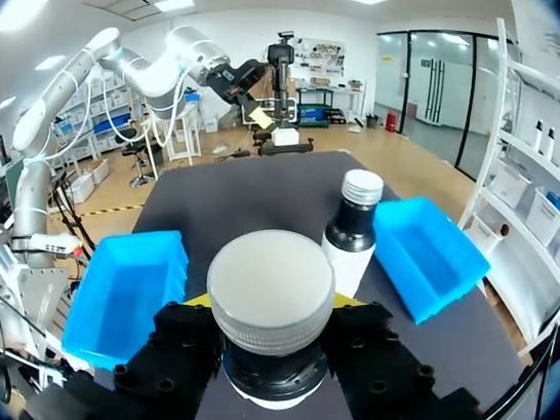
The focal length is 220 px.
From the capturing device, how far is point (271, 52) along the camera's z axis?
2.02 m

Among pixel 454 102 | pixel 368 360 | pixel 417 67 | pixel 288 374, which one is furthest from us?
pixel 417 67

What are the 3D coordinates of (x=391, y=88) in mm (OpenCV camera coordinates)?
(2363, -2592, 3662)

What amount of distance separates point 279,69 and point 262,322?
258.6cm

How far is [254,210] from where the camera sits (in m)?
0.49

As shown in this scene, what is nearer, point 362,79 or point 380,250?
point 380,250

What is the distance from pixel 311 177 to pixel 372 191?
436 mm

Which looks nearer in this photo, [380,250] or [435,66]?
[380,250]

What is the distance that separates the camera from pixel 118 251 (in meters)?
0.31

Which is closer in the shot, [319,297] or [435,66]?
[319,297]

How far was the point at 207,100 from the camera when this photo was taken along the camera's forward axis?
11.828ft

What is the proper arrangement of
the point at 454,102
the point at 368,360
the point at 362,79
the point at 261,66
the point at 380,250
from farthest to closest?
1. the point at 362,79
2. the point at 454,102
3. the point at 261,66
4. the point at 380,250
5. the point at 368,360

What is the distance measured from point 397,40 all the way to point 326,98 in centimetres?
212.7

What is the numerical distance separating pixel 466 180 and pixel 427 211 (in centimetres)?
310.9

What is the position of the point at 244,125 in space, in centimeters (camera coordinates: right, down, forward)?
(-67.0, -158.5, 384.5)

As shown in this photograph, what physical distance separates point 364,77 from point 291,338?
5.27 m

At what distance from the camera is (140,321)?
0.803ft

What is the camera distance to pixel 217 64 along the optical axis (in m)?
0.38

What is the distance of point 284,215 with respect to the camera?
47.3cm

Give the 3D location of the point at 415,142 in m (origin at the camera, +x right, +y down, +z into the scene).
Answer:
(2.597, -1.303, 3.426)

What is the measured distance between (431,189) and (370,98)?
3.23 metres

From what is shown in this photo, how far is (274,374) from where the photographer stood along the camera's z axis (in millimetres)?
82

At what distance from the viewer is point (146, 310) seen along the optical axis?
0.863 ft
